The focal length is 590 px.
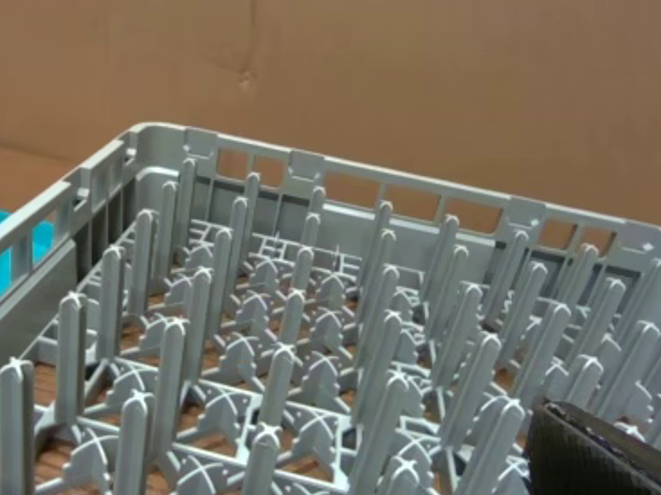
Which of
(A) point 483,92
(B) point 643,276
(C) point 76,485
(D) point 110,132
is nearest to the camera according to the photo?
(C) point 76,485

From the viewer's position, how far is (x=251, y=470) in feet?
0.745

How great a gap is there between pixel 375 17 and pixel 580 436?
1.654ft

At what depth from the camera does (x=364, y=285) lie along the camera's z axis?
1.602 feet

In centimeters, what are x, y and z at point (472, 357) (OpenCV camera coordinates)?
(7.5, 5.8, 33.0)

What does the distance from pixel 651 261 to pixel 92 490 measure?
1.467ft

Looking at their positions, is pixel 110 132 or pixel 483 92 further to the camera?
pixel 110 132

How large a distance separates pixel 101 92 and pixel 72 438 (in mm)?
410

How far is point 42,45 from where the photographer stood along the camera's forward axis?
1.886 ft

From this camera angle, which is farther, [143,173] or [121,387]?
[143,173]

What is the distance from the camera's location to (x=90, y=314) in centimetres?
35.8

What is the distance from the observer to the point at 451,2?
52.2 centimetres

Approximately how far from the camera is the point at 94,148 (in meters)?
0.615

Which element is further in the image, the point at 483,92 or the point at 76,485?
the point at 483,92

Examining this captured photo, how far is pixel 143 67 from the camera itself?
1.881ft

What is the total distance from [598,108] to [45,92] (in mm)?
549

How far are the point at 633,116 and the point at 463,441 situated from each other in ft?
1.165

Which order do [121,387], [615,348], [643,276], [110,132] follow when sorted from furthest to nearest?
[110,132]
[643,276]
[615,348]
[121,387]

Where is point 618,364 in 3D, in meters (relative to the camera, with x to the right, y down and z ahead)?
(0.198, 0.081, 0.441)

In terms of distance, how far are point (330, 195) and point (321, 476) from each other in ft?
0.896

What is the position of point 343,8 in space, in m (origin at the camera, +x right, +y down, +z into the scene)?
(0.011, -0.220, 0.532)

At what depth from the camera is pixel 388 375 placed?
328mm

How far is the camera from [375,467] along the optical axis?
296 mm
